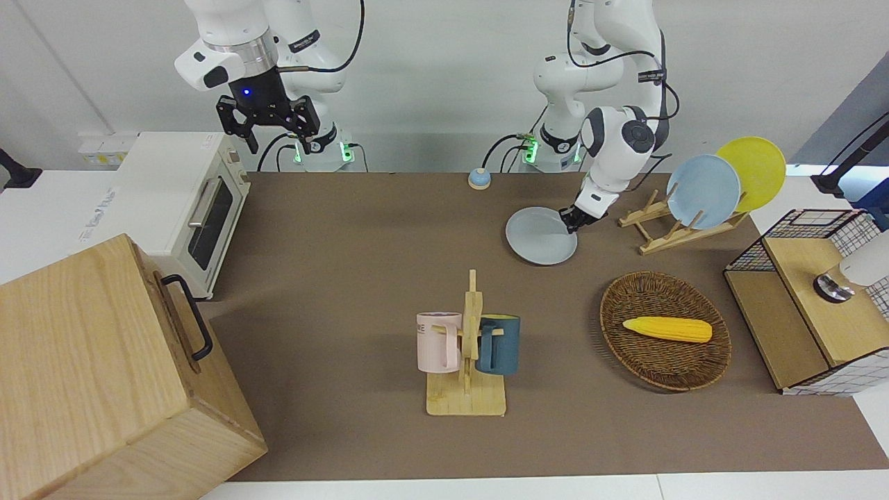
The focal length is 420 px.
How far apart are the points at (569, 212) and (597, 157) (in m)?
0.17
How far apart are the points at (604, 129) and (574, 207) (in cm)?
21.3
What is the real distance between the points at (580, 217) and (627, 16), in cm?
43.3
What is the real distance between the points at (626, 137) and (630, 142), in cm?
1.1
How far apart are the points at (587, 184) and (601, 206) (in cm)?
5.9
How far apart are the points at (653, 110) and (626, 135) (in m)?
0.15
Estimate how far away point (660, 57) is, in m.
0.88
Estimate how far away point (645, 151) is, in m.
0.82
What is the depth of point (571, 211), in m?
1.03
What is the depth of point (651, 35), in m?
0.85
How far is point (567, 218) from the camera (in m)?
1.04
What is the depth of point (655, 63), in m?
0.88
